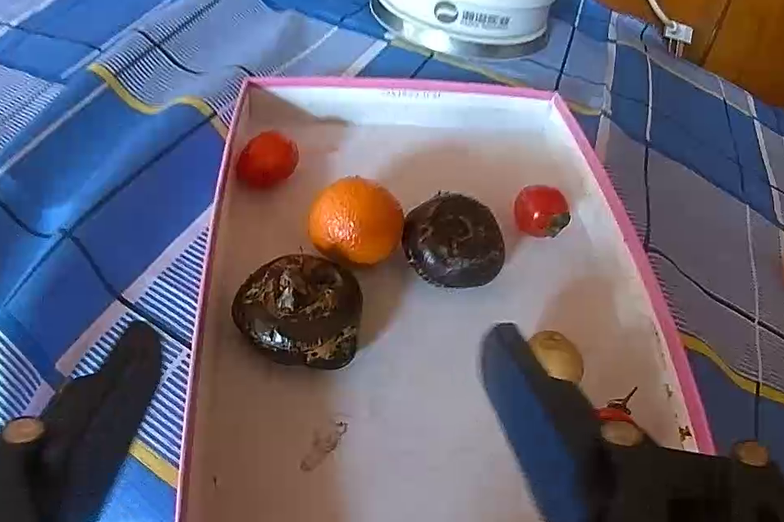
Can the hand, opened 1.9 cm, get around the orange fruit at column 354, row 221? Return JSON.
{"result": false}
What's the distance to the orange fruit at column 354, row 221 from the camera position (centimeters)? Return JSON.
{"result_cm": 20.0}
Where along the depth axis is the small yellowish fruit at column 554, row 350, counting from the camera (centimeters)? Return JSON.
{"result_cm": 16.7}
